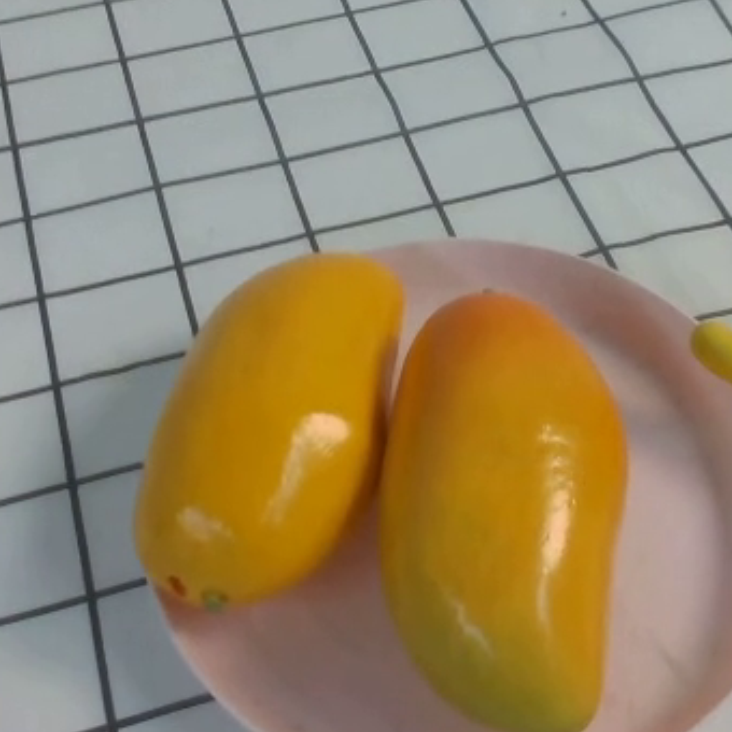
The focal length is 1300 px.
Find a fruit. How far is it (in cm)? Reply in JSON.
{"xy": [502, 472], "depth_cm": 32.4}
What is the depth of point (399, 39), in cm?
52.7
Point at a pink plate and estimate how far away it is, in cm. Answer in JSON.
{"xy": [311, 670], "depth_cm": 35.7}
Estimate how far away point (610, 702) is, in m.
0.346
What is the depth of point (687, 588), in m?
0.365
